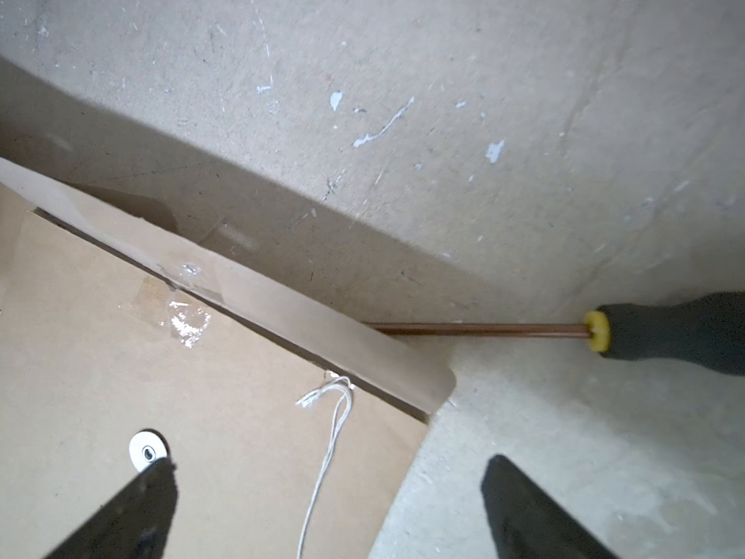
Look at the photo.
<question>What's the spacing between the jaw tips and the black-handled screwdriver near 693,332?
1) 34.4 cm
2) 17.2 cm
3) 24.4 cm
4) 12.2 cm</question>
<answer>4) 12.2 cm</answer>
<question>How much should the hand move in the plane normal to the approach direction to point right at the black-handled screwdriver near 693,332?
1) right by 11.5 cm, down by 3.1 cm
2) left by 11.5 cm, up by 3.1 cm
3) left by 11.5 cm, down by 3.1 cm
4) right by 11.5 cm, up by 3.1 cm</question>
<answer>4) right by 11.5 cm, up by 3.1 cm</answer>
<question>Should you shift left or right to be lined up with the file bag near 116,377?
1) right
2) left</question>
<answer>2) left</answer>
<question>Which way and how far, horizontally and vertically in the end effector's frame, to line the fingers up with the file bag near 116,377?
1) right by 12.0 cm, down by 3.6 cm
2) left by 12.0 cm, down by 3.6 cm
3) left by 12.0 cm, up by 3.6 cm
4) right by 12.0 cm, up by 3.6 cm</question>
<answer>2) left by 12.0 cm, down by 3.6 cm</answer>
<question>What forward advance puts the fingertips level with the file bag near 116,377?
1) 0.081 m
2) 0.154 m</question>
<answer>1) 0.081 m</answer>
